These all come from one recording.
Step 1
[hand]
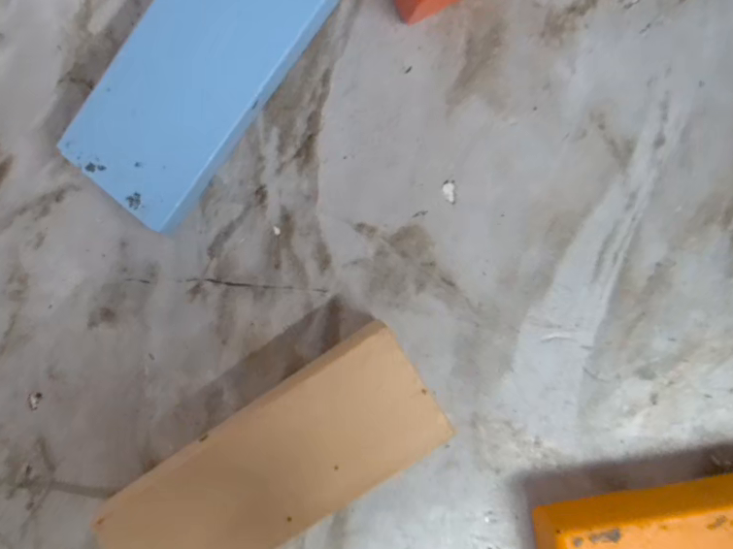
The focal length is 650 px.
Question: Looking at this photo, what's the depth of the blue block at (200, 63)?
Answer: That's 130 mm.

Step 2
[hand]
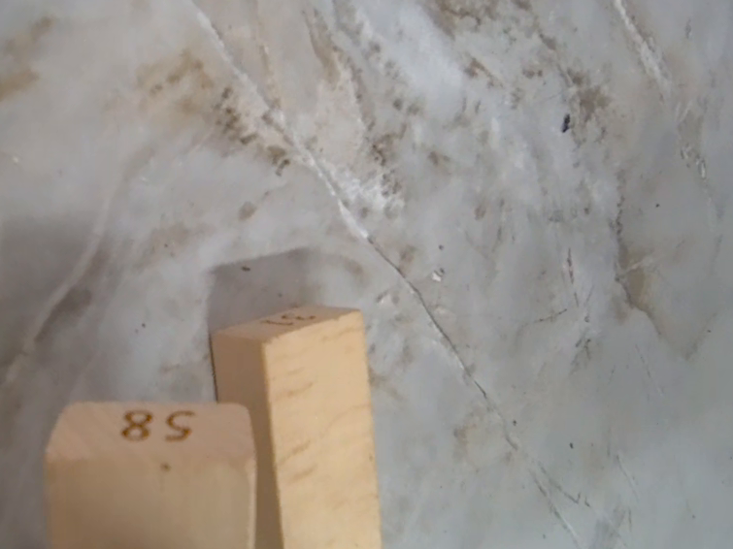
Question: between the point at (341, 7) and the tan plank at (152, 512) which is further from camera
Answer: Probably the point at (341, 7).

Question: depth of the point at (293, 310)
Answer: Roughly 126 mm.

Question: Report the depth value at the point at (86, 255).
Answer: I'd estimate 96 mm.

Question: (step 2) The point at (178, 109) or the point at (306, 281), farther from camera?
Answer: That would be the point at (306, 281).

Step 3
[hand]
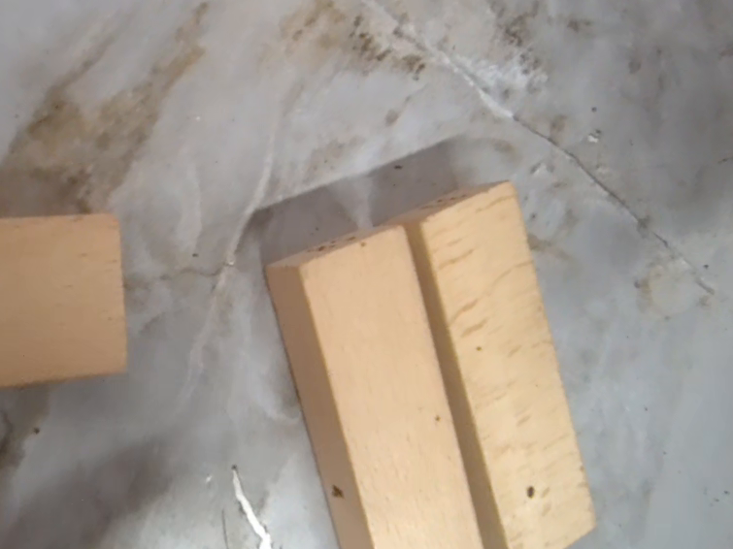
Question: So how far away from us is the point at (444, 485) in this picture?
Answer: Roughly 141 mm.

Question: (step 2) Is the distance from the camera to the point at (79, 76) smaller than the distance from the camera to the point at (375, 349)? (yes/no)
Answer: yes

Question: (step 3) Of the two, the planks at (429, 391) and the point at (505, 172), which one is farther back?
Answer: The point at (505, 172) is more distant.

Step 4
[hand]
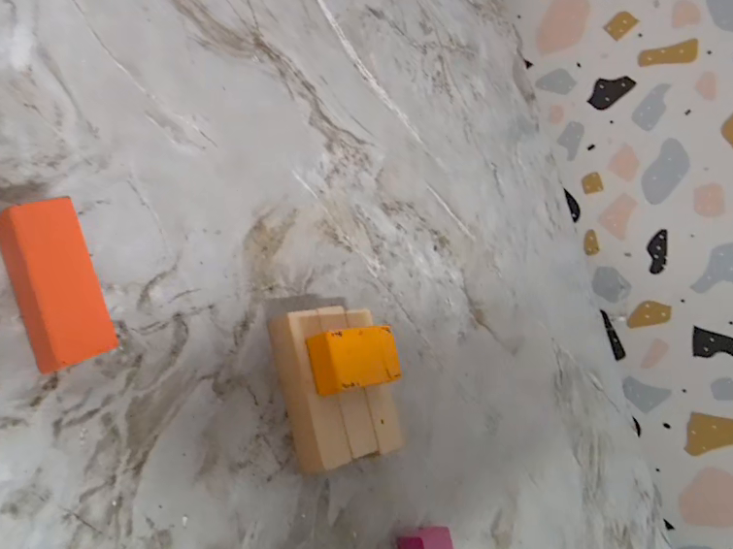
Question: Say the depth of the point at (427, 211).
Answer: Estimated at 524 mm.

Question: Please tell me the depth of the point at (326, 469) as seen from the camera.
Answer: Somewhere near 330 mm.

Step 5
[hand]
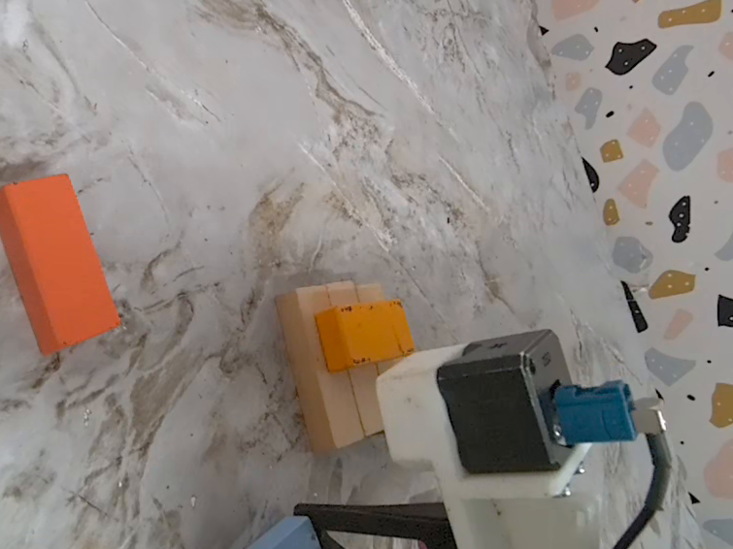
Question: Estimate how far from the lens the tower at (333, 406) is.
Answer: Close to 329 mm.

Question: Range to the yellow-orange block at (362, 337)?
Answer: Its depth is about 338 mm.

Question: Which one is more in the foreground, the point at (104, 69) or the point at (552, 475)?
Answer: Should be the point at (552, 475).

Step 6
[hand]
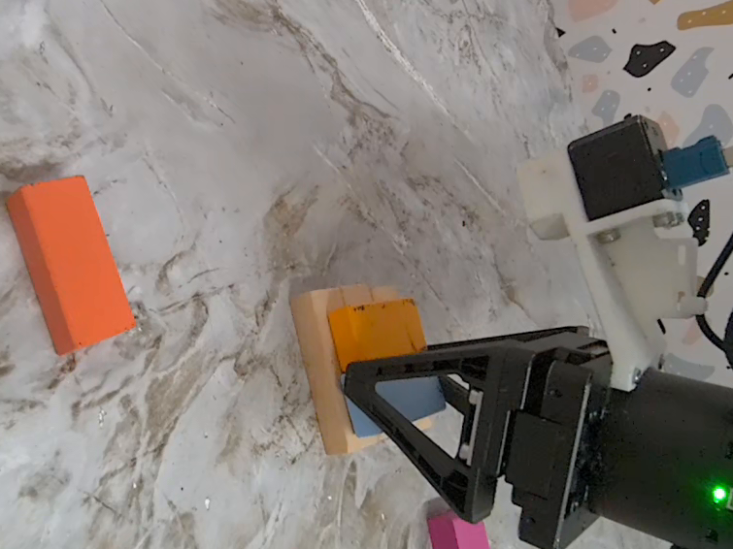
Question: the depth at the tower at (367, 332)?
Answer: 334 mm.

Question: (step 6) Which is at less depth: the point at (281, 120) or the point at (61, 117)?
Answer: Pretty sure it's the point at (61, 117).

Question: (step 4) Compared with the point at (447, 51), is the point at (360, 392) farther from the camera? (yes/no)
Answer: no

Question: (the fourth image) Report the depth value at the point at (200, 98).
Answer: Close to 346 mm.

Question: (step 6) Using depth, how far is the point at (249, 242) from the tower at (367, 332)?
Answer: I get 71 mm.

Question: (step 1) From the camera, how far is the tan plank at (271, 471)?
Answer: 135 mm, roughly.

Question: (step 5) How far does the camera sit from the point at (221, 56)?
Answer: The camera is 355 mm from the point at (221, 56).

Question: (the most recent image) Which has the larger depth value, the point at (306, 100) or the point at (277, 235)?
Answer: The point at (306, 100) is the farther one.

